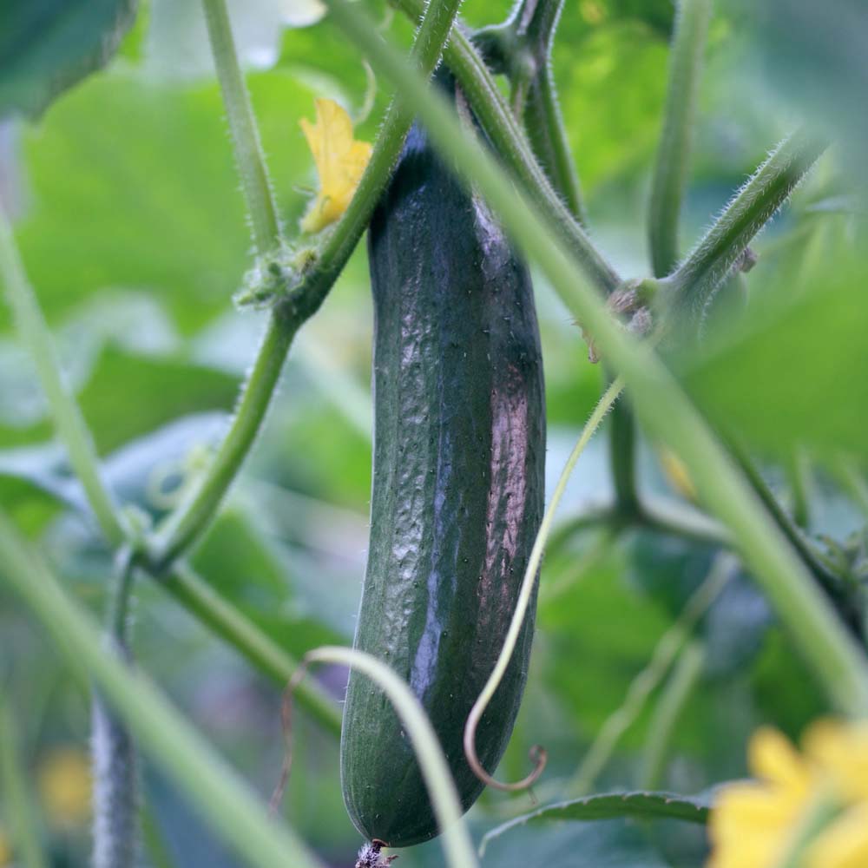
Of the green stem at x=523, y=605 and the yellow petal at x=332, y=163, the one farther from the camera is the yellow petal.
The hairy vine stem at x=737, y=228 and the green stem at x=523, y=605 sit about twelve centimetres from each other.
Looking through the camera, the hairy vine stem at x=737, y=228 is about forty-one centimetres away.
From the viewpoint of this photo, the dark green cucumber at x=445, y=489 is forty-one centimetres away.
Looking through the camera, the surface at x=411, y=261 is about forty-two centimetres away.
